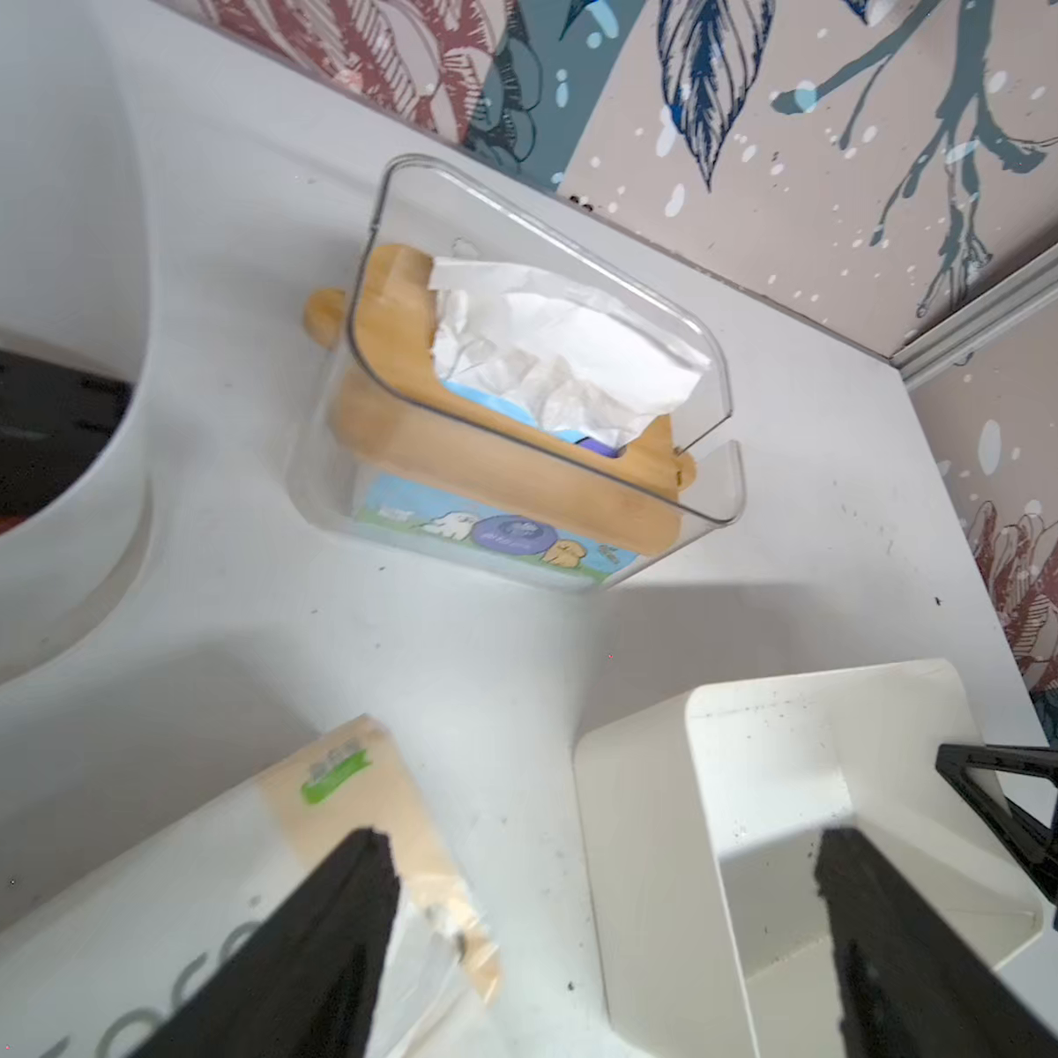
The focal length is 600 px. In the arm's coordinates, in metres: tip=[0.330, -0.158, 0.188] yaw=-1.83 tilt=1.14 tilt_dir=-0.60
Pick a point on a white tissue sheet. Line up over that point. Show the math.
White tissue sheet: at (540, 339)
Where the gripper would land: (327, 887)
Error right in the picture ≈ 0.016 m
Error up in the picture ≈ 0.183 m
Picture right, in the arm's axes = (cos(yaw), sin(yaw)) = (cos(-1.83), sin(-1.83)) = (-0.256, -0.967)
Picture up, in the arm's axes = (-sin(yaw), cos(yaw)) = (0.967, -0.256)
Move = error right * picture right + error up * picture up = 0.016 * (-0.256, -0.967) + 0.183 * (0.967, -0.256) = (0.173, -0.062) m
Goal = tip + move = (0.330, -0.158) + (0.173, -0.062) = (0.503, -0.220) m
Distance to move = sqrt(0.173^2 + (-0.062)^2) = 0.184 m
Lined up already (within 0.02 m)? 0.184 >= 0.02, so no
